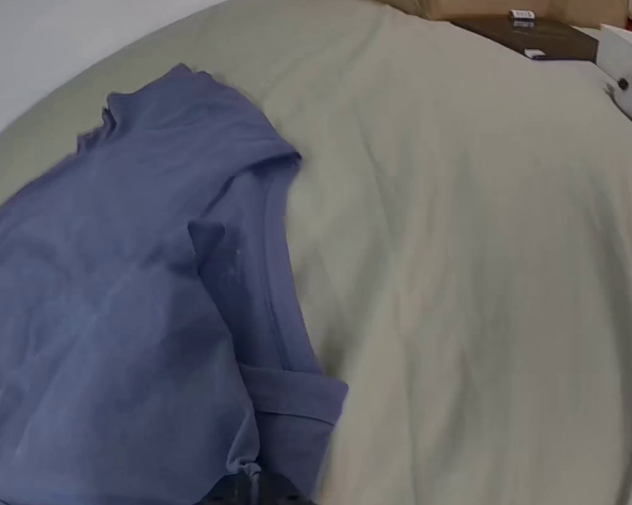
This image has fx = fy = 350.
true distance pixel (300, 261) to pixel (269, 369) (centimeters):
6.9
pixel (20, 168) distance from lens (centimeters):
44.6
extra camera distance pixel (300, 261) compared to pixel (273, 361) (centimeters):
4.1
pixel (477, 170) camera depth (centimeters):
23.0
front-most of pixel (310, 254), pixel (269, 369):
pixel (269, 369)
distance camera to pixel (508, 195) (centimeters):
21.3
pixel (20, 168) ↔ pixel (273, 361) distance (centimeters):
58.6
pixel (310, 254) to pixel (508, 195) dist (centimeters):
13.7
